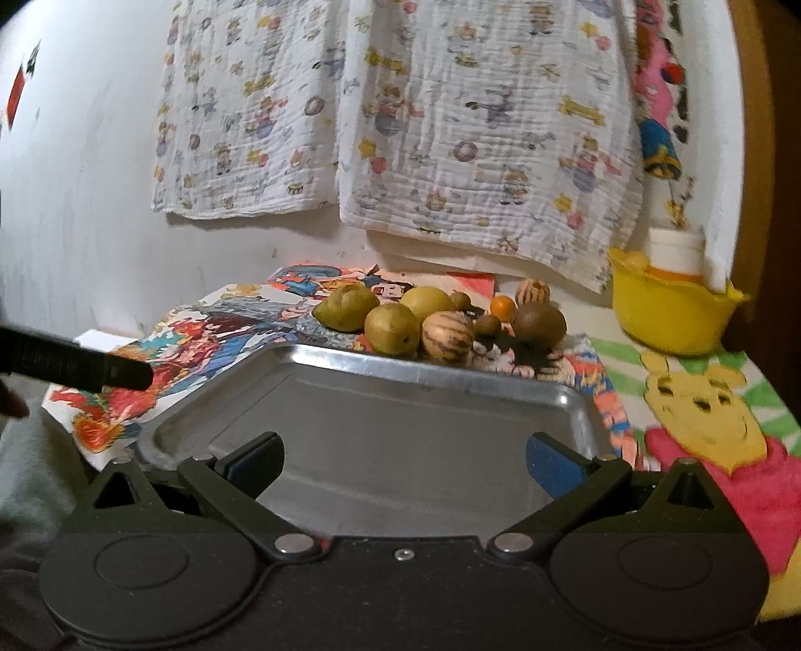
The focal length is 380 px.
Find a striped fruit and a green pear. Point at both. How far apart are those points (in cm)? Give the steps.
Striped fruit: at (448, 335), depth ≈ 33.6 cm
Green pear: at (347, 309), depth ≈ 40.0 cm
Difference in the image plane ≈ 10.6 cm
Depth difference = 40.0 - 33.6 = 6.4 cm
Distance = √(difference in the image plane² + depth difference²) = √(10.6² + 6.4²) = 12.4 cm
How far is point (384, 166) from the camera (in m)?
0.51
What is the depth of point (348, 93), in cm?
47.0
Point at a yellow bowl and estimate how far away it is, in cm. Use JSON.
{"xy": [666, 314], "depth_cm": 36.2}
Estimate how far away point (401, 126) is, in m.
0.50
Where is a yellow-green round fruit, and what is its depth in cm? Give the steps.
Pixel: (392, 327)
Edges: (364, 330), (420, 330)
Apparent size = 420 - 364 = 56 px
Real size ≈ 5.2 cm
Depth = focal length · real size / apparent size = 380 · 5.2 / 56 = 35.3 cm
